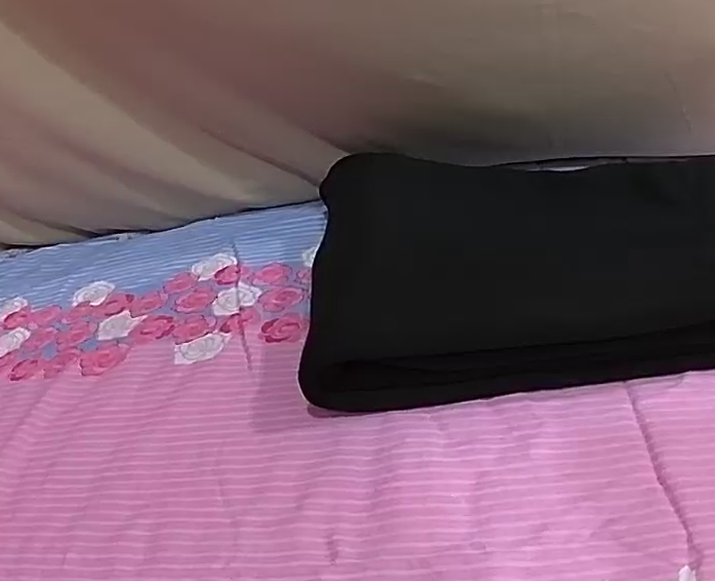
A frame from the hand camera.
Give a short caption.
A folded black item lies on a pink and blue floral sheet beside a tan drape.
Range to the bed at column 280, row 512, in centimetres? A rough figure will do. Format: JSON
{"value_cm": 25}
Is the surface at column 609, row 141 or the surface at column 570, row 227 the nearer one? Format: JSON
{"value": "surface at column 570, row 227"}
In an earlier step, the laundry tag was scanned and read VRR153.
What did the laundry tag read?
The laundry tag read VRR153.
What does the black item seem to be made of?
It seems to be made of soft fabric.
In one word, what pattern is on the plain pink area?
Stripes
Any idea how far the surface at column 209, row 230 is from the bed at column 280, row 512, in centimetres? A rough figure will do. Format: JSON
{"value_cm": 33}
